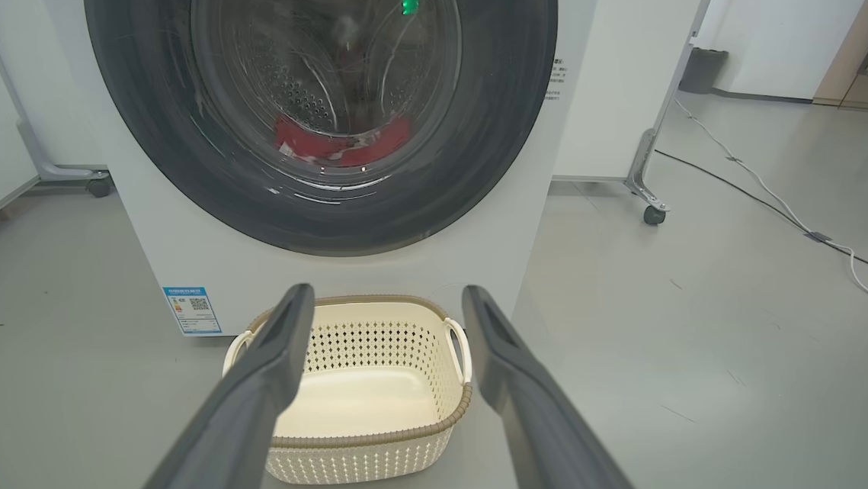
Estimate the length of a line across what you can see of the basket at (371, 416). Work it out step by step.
Actual size ~ 24.3 cm
Edges: (349, 482), (411, 297)
Apparent size = sqrt((411 - 349)**2 + (482 - 297)**2) = 195 px
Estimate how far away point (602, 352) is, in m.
0.66
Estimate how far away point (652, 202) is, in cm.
102.3
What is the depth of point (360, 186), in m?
0.48
